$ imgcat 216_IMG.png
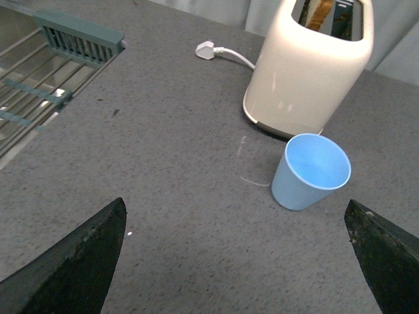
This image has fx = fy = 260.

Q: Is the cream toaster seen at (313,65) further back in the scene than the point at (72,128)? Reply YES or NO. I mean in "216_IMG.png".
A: NO.
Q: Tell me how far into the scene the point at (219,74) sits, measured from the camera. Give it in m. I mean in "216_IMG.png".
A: 0.499
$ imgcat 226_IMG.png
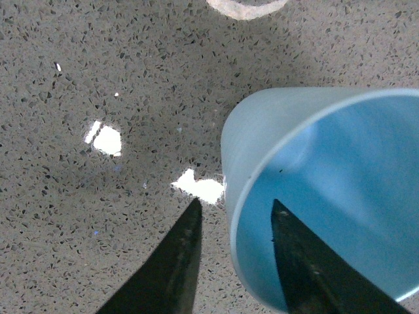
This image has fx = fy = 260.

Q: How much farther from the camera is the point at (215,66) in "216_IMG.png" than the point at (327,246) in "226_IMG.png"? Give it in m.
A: 0.441
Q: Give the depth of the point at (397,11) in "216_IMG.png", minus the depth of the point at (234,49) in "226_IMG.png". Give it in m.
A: 0.356
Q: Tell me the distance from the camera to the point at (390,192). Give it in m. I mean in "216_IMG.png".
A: 0.390
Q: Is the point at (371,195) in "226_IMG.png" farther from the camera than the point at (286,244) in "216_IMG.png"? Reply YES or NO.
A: NO.
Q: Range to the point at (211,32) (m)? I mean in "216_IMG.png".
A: 0.589
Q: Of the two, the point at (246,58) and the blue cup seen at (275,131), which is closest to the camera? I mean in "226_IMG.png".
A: blue cup seen at (275,131)
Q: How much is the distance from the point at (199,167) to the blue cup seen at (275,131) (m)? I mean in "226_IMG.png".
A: 0.083
